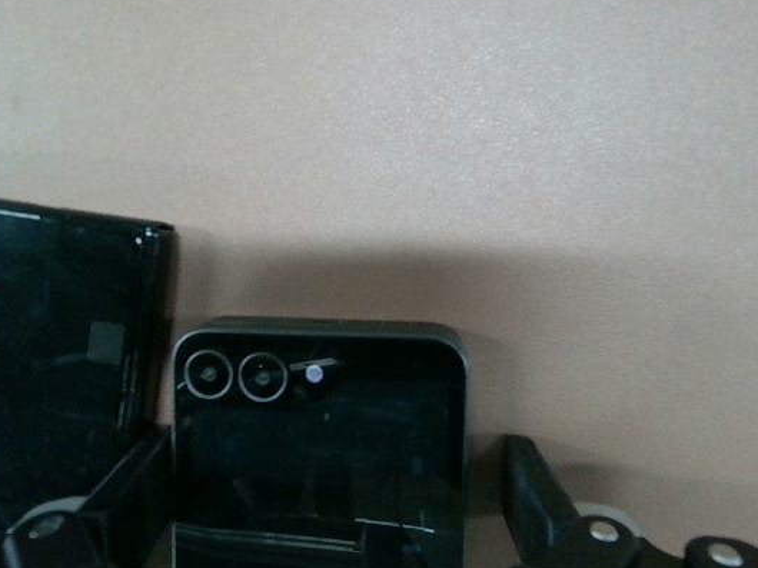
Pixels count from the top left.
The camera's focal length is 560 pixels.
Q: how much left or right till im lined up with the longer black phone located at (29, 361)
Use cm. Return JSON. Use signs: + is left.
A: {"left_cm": 7.7}
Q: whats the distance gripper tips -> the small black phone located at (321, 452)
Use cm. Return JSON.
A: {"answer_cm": 3.9}
